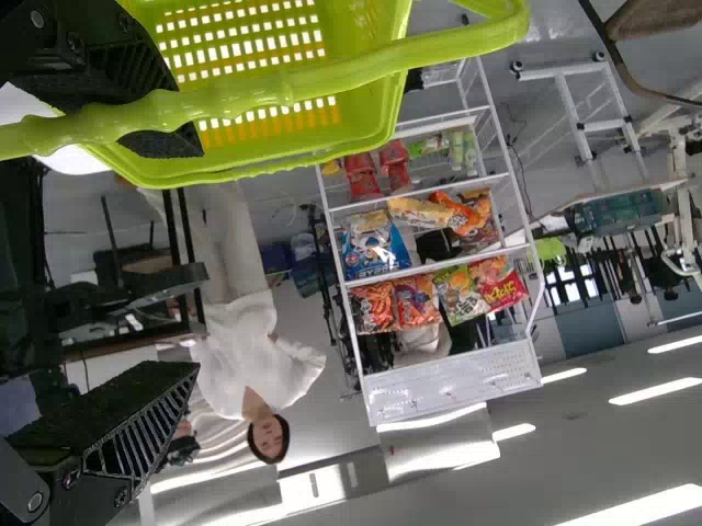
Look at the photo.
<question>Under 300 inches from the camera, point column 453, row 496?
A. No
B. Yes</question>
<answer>B</answer>
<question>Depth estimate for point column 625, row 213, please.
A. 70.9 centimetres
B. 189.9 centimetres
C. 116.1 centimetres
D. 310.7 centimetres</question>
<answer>B</answer>
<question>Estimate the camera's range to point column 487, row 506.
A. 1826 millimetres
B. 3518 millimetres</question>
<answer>B</answer>
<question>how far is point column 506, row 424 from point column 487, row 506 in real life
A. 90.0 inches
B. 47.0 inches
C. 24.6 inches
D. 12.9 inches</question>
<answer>A</answer>
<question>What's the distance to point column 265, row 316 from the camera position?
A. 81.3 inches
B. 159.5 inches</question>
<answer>A</answer>
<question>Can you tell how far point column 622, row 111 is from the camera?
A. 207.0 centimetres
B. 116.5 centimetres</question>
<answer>A</answer>
